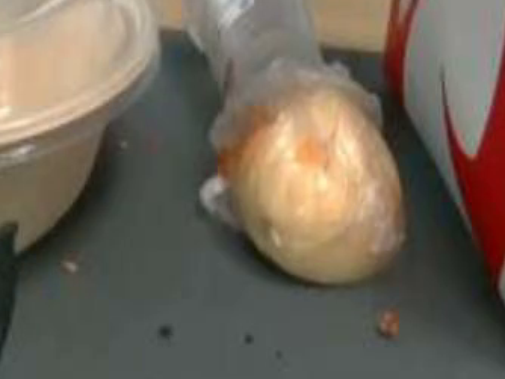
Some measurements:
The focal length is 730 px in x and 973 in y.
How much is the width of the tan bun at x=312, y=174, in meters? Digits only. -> 0.069
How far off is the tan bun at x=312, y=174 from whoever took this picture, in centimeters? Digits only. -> 31.7
